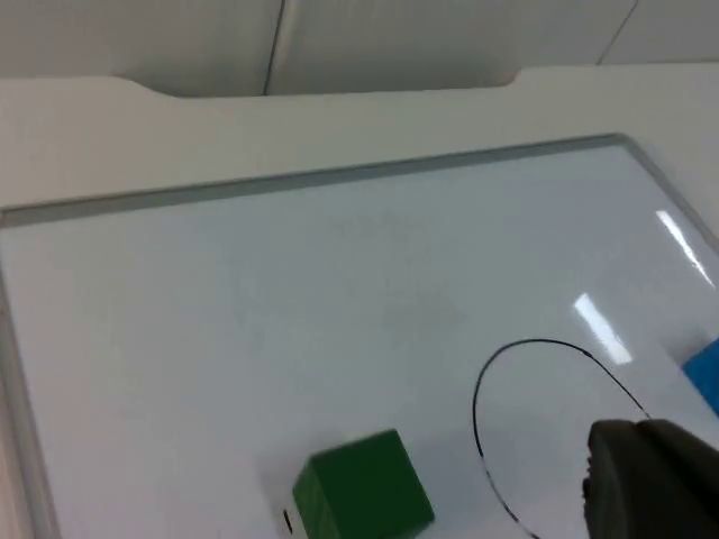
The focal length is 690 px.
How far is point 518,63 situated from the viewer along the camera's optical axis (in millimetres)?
743

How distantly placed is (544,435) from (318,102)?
1.110ft

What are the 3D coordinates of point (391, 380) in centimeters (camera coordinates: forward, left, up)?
(44.2, -1.7, -6.3)

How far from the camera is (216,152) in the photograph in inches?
20.89

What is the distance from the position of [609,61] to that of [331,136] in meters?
0.405

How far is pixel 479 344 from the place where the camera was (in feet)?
1.578

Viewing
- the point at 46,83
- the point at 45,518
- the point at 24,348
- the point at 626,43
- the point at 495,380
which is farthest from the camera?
the point at 626,43

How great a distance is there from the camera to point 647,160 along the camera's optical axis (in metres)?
0.683

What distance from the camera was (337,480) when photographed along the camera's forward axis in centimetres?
33.6

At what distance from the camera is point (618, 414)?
47.8cm

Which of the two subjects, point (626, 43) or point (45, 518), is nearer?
point (45, 518)

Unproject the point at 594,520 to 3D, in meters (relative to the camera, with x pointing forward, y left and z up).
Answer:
(0.116, -0.038, -0.040)

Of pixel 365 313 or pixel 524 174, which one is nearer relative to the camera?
pixel 365 313

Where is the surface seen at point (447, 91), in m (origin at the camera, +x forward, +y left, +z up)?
(0.672, -0.081, 0.185)

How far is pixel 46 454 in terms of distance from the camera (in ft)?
1.175

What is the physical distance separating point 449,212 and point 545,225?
0.286ft

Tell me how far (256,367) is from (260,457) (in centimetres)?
5.8

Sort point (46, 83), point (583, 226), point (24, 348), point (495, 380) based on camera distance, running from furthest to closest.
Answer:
point (583, 226), point (46, 83), point (495, 380), point (24, 348)

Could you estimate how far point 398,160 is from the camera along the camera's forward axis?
580mm

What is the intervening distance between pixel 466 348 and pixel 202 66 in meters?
0.325

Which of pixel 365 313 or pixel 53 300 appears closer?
pixel 53 300

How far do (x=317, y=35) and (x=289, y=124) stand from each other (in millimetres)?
92

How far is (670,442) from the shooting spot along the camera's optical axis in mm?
106
